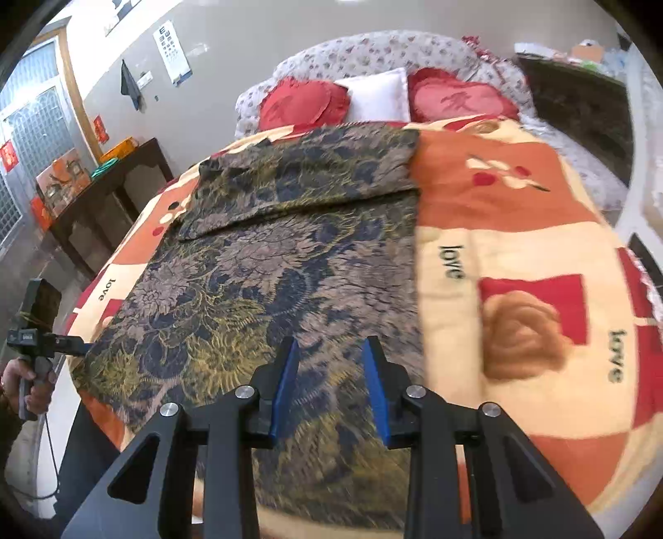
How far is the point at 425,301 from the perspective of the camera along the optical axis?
22.3cm

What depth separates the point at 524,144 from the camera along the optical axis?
13.57 inches

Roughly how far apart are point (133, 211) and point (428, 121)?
2710 millimetres

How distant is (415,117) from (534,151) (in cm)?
55.1

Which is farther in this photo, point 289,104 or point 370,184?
point 289,104

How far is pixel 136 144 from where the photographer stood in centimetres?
134.2

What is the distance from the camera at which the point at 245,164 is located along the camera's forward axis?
46.1 cm

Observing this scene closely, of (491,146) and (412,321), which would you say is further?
(491,146)

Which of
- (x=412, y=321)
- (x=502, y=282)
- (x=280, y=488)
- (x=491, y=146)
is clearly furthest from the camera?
(x=491, y=146)

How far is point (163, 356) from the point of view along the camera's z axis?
0.743 ft

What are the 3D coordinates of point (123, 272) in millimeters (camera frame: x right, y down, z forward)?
(-417, -11, 384)

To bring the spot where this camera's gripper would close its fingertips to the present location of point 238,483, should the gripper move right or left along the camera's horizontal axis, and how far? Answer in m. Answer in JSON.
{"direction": "left", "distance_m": 0.023}

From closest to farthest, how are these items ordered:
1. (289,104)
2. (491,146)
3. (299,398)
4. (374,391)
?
(374,391), (299,398), (491,146), (289,104)

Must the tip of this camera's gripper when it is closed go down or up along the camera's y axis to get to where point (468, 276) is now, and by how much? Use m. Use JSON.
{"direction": "up", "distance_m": 0.038}

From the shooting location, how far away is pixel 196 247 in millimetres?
373

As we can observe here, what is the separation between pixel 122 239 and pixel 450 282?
2912 millimetres

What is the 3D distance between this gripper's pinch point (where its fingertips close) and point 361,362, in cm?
6.0

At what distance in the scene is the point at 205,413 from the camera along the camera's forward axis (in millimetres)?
68

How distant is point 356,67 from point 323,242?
937 mm

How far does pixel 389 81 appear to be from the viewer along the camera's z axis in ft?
2.33

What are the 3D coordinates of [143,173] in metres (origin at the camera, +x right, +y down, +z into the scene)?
(-1.628, -0.898, 1.607)

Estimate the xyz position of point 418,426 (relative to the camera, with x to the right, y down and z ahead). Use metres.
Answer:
(0.025, 0.044, 0.063)

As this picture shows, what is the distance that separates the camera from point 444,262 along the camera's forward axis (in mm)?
252

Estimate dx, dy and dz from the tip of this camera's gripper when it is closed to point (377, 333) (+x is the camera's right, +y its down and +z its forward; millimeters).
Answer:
(34, 7, 65)

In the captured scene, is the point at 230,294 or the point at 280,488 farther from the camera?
the point at 230,294

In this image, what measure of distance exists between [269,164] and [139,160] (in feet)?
5.73

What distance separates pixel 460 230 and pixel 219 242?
341 mm
